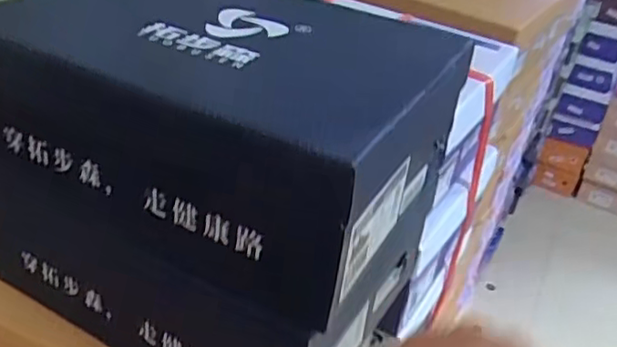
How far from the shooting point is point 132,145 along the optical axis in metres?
0.36

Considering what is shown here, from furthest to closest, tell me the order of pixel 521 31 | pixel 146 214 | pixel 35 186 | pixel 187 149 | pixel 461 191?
1. pixel 521 31
2. pixel 461 191
3. pixel 35 186
4. pixel 146 214
5. pixel 187 149

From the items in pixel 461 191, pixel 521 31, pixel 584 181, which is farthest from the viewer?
pixel 584 181

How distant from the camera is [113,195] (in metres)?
0.39

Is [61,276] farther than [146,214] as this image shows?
Yes

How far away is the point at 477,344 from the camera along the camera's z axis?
0.25 meters

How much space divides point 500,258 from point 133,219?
6.482ft

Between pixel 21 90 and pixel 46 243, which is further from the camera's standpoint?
pixel 46 243

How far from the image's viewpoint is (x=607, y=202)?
96.93 inches

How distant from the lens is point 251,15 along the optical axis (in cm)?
44.9

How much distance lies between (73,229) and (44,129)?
0.242ft

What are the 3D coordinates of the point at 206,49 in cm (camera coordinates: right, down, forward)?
(-6.6, -7.9, 39.5)

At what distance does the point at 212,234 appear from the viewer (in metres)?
0.35

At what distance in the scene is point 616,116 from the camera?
2.30 m

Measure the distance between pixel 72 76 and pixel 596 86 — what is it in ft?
7.83

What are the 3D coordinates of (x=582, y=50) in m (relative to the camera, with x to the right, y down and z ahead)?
(0.947, -0.426, 2.166)

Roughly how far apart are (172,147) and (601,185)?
244.8 cm

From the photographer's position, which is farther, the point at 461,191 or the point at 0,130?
the point at 461,191

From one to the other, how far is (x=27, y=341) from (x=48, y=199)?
12.7 cm

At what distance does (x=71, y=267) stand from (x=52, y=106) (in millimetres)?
131

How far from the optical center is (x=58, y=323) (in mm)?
482

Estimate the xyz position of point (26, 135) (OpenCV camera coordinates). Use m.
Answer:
(-0.184, -0.025, 0.401)

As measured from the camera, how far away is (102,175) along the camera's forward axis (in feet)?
1.26
